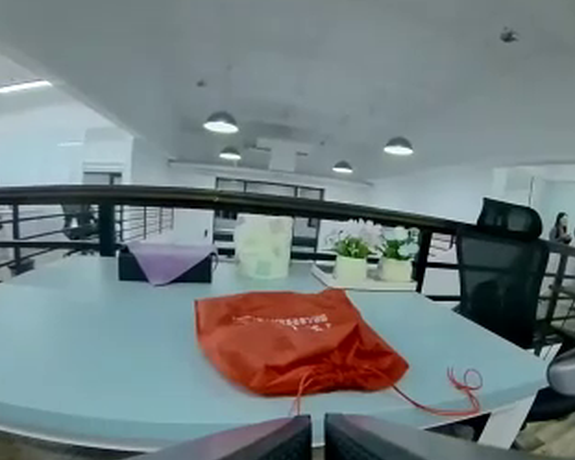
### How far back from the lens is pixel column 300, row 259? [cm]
114.2

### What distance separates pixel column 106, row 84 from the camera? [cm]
299.2

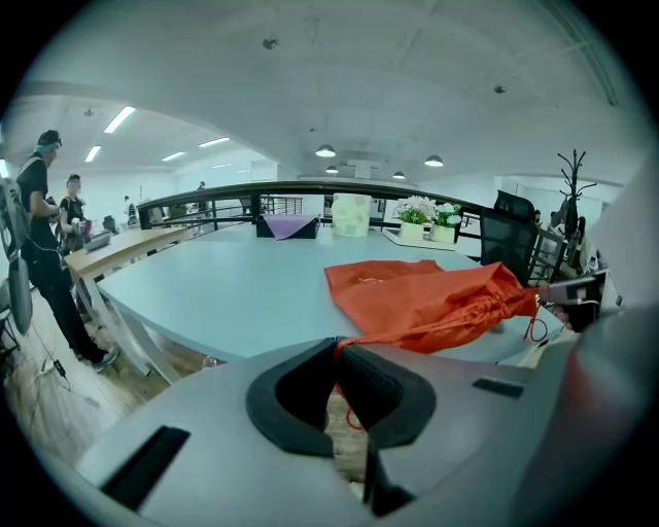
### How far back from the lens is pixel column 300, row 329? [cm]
18.1

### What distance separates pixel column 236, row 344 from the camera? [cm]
14.9

